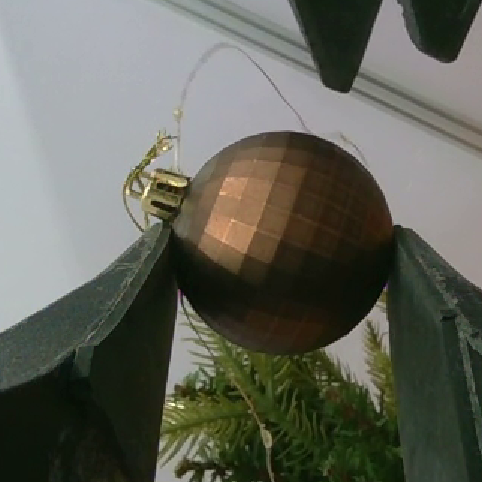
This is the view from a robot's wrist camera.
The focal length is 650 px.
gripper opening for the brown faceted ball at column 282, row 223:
0.042m
